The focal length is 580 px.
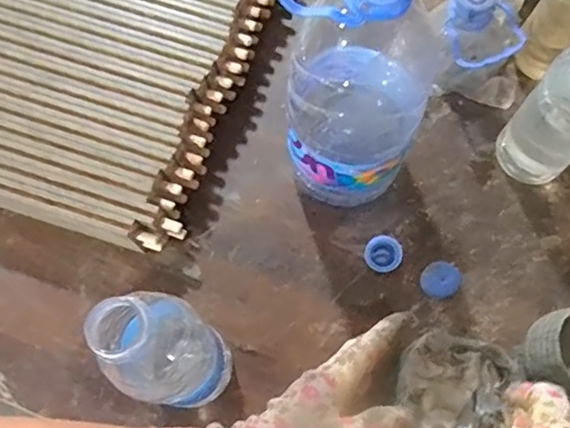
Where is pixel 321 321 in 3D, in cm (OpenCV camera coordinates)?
(3.1, 9.1, 48.9)

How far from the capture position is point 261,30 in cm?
54.2

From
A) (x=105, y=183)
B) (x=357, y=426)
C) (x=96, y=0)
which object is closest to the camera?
(x=357, y=426)

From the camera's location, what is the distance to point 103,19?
52.7 cm

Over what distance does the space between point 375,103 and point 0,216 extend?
0.336 meters

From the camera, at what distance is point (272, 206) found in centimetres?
52.1

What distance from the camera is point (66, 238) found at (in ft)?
1.663

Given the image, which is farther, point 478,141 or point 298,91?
point 478,141

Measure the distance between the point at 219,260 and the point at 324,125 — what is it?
168 mm

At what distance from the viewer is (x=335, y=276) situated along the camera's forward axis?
1.638 ft

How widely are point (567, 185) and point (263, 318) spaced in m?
0.299

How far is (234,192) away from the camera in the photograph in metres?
0.525

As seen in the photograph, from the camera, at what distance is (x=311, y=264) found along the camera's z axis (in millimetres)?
505

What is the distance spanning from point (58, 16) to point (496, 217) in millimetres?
423

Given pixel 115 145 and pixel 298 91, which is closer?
pixel 298 91

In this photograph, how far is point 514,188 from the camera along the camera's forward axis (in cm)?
51.9

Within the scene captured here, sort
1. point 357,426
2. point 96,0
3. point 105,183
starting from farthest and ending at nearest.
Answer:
point 96,0, point 105,183, point 357,426

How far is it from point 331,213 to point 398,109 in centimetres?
14.5

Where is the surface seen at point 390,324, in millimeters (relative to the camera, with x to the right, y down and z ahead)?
(77, 81, 419)

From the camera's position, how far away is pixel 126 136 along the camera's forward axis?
48.8 cm

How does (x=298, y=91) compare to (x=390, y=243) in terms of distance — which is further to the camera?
(x=390, y=243)

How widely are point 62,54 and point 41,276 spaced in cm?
19.0

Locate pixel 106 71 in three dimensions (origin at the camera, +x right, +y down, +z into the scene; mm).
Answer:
(-154, -123, 514)
